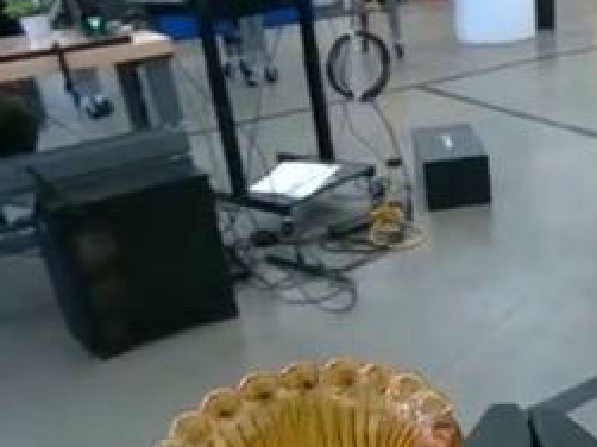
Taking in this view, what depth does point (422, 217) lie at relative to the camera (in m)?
3.12

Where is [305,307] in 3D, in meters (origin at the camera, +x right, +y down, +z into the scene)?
(0.030, 0.277, 2.548)

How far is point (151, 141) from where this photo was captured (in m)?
2.57

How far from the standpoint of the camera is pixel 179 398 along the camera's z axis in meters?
2.18

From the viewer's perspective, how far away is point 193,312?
2.54 metres

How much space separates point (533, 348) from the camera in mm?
2096

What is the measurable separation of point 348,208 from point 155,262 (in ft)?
3.36

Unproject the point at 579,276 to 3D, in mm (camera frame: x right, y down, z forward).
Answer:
(931, 172, 2448)

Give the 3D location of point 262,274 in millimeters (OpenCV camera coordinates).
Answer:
(-116, 187, 2835)

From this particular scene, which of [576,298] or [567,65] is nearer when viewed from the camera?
[576,298]

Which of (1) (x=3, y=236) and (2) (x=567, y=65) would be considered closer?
(1) (x=3, y=236)

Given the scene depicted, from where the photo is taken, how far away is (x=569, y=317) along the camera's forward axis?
2217mm

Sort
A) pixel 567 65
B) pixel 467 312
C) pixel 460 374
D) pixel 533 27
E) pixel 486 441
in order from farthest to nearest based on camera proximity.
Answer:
pixel 533 27 → pixel 567 65 → pixel 467 312 → pixel 460 374 → pixel 486 441

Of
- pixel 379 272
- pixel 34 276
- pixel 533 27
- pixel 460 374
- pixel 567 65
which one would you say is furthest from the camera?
pixel 533 27

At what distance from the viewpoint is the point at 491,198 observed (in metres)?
3.19

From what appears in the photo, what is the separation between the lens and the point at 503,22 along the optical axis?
5.98 m

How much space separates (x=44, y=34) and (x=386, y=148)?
1554mm

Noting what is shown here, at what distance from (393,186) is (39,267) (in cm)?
143.6

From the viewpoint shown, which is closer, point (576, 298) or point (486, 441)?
point (486, 441)

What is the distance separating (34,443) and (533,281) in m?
1.54

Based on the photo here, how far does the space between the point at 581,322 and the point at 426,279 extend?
598 millimetres

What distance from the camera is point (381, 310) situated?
8.084 feet

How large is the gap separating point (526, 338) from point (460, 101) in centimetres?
275.2
